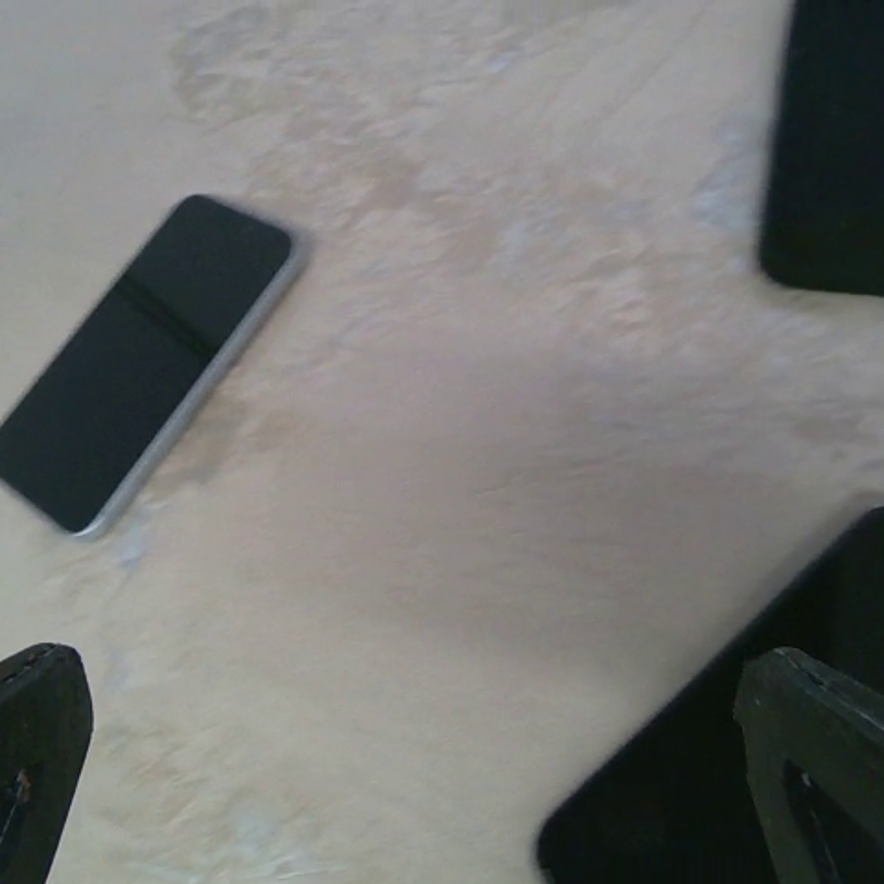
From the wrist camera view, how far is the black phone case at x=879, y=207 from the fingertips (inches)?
10
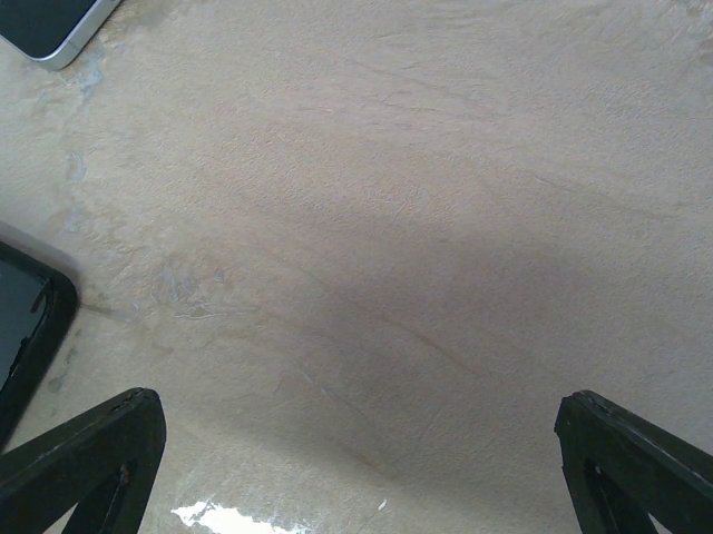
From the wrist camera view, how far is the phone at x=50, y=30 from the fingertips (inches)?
8
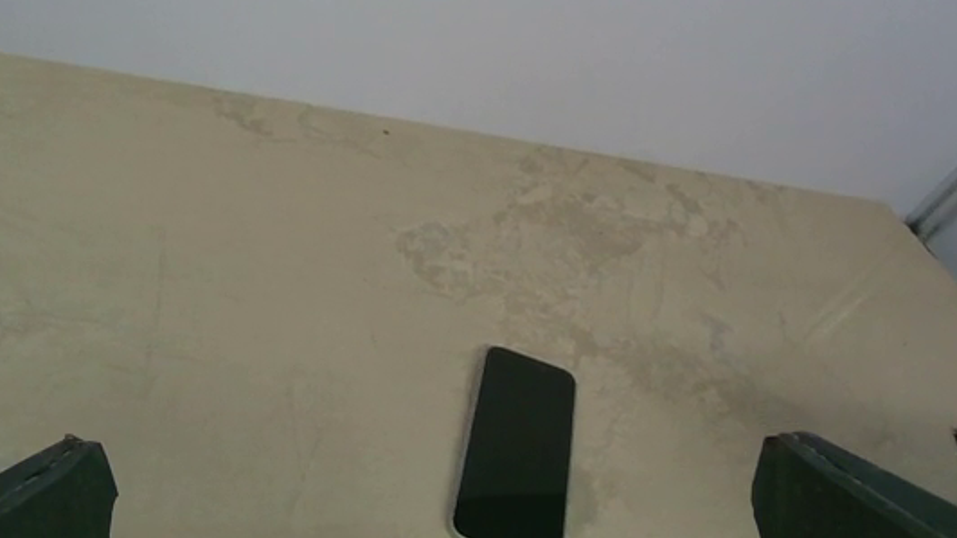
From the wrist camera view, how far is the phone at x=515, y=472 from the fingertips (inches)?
14
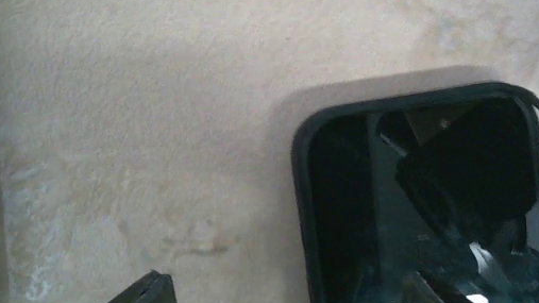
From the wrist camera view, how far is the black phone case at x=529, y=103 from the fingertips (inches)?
4
